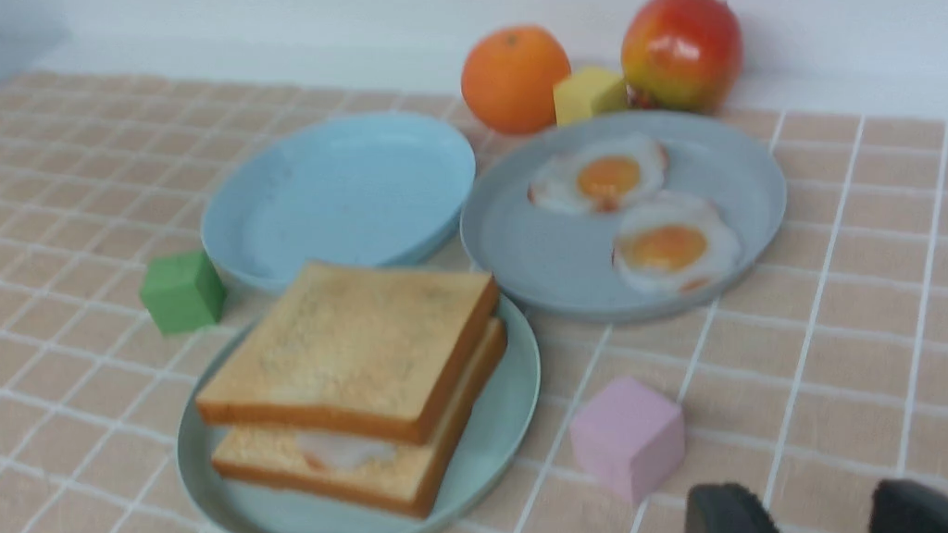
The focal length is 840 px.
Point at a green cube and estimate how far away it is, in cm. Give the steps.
Position in the image: (182, 293)
Endpoints: (141, 300), (222, 284)
Size in the image = sqrt((222 - 141)**2 + (300 - 284)**2) = 83 px
Actual size ~ 4.8 cm
Depth = focal length * actual size / size in the image = 840 * 4.8 / 83 = 48.6 cm
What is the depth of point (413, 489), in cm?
37.4
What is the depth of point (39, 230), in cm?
63.5
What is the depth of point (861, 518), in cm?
34.4
